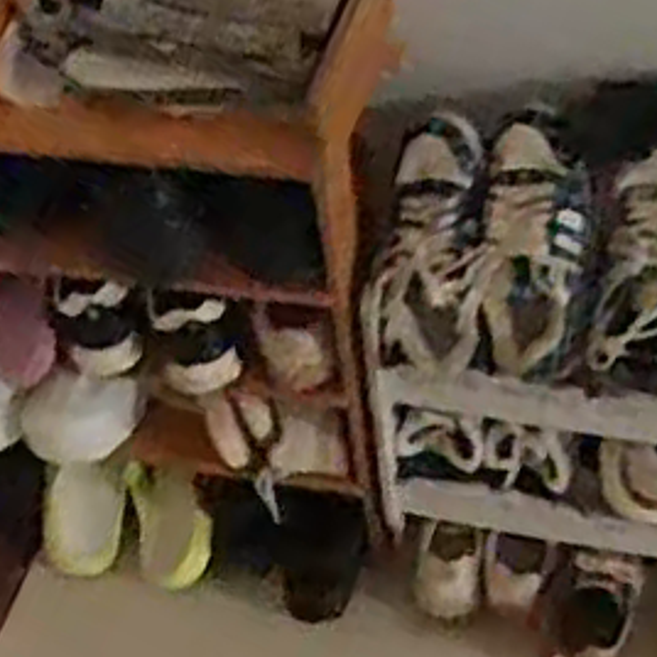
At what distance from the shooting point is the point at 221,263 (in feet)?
4.277

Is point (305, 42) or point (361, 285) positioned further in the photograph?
point (361, 285)

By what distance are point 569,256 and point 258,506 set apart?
0.523 m

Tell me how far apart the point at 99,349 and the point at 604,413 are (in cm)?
51.4

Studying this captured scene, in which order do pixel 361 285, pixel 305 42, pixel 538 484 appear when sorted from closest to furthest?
1. pixel 305 42
2. pixel 361 285
3. pixel 538 484

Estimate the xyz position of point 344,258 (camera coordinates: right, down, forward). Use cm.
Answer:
(1.5, -6.5, 126.4)

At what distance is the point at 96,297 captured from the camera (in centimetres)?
137.2

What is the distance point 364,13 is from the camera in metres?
1.155

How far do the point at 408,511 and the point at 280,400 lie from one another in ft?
0.639

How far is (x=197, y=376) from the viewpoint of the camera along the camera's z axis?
1411 mm

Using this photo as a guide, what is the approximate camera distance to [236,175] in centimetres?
121.8

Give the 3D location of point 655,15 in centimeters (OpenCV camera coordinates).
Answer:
(27.6, -26.4, 115.5)

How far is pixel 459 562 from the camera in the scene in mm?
1524

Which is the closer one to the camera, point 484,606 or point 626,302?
point 626,302

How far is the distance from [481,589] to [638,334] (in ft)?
1.444

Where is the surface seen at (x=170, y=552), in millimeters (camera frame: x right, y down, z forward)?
(-187, 264, 1621)

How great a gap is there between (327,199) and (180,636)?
0.645 m

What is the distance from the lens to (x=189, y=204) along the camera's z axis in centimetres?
125.2

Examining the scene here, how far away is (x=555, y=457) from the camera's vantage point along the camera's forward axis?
1.401 metres

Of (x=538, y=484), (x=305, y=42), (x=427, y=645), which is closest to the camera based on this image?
(x=305, y=42)

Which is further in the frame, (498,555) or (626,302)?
(498,555)

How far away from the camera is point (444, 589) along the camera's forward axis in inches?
60.58

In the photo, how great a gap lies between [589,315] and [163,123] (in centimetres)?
41.2
